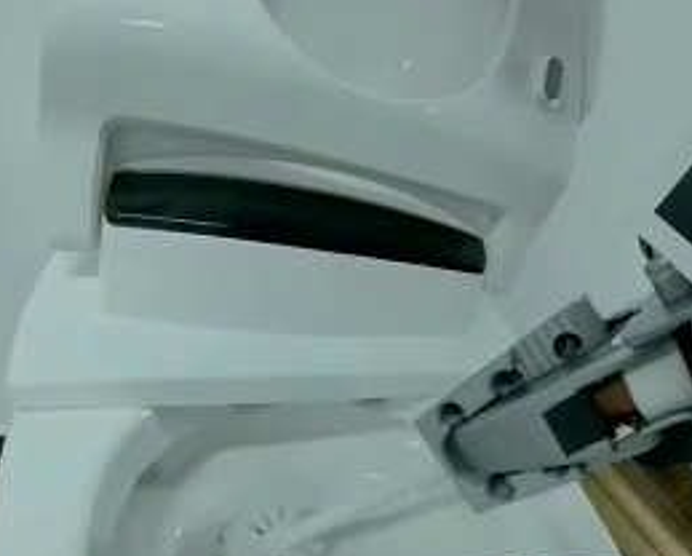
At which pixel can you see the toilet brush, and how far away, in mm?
(273,549), 345 mm

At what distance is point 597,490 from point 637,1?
89.1cm

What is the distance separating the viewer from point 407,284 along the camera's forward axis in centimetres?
32.7

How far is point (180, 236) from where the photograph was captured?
0.910ft

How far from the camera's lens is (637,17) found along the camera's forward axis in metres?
0.504

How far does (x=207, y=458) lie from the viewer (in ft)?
1.147

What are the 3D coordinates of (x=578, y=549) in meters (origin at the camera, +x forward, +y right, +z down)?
(0.211, 0.151, 0.194)

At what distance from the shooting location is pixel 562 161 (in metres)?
0.325

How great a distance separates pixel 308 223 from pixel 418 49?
0.496 feet

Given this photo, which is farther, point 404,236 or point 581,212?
point 581,212

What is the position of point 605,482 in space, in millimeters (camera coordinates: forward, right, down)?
(611, 487, 404)

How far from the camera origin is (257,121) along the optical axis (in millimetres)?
271

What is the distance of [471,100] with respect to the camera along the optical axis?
0.294 m

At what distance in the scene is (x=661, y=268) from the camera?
0.093 meters

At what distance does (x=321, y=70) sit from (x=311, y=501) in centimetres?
35.1

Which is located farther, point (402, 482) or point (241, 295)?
point (402, 482)

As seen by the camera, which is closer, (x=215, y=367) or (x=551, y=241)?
(x=215, y=367)

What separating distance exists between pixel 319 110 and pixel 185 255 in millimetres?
122
